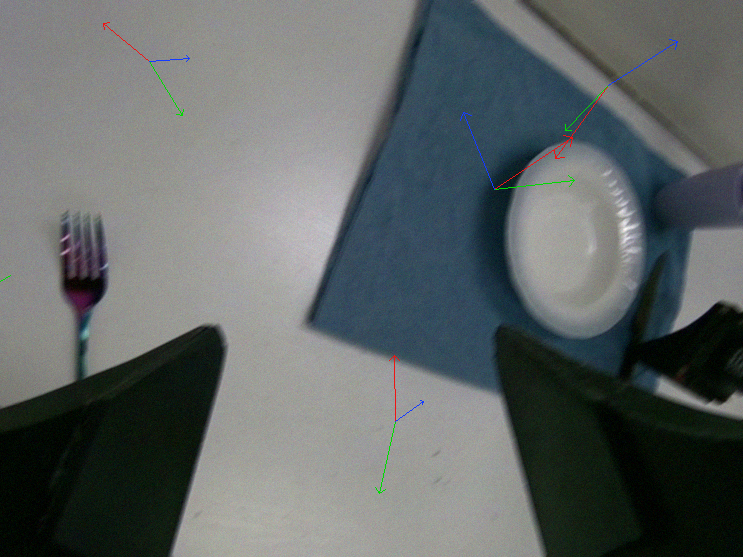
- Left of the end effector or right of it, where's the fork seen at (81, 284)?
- Left!
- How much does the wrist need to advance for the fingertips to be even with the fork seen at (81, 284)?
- It's 4.6 inches.
